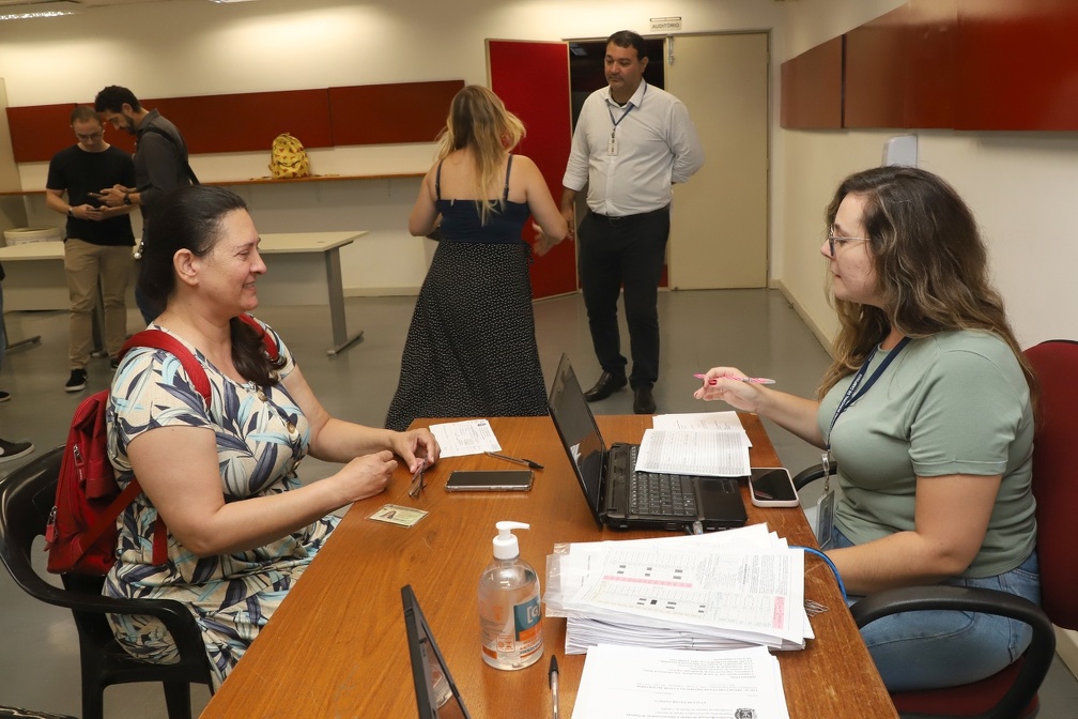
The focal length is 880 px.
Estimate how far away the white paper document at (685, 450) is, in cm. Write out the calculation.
Edges: (638, 450), (749, 456)
Real size ≈ 22.7 cm
Size in the image = √((749 - 638)² + (456 - 450)²) = 111 px
Distance = focal length · real size / size in the image = 880 · 22.7 / 111 = 180.0 cm
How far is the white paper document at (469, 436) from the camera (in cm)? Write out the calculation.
Edges: (429, 427), (501, 450)
Real size ≈ 17.4 cm
Size in the image = √((501 - 429)² + (450 - 427)²) = 76 px
Distance = focal length · real size / size in the image = 880 · 17.4 / 76 = 201.5 cm
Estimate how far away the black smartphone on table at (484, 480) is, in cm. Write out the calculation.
Edges: (446, 482), (533, 480)
Real size ≈ 17.2 cm
Size in the image = √((533 - 446)² + (482 - 480)²) = 87 px
Distance = focal length · real size / size in the image = 880 · 17.2 / 87 = 174.0 cm
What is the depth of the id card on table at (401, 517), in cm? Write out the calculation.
Edges: (368, 518), (427, 512)
Real size ≈ 11.0 cm
Size in the image = √((427 - 368)² + (518 - 512)²) = 59 px
Distance = focal length · real size / size in the image = 880 · 11.0 / 59 = 164.1 cm
